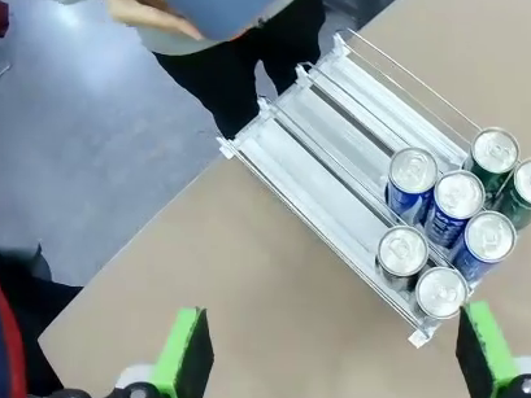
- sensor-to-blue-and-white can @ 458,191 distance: 0.458 m.
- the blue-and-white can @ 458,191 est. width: 0.043 m.
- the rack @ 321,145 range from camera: 0.640 m.
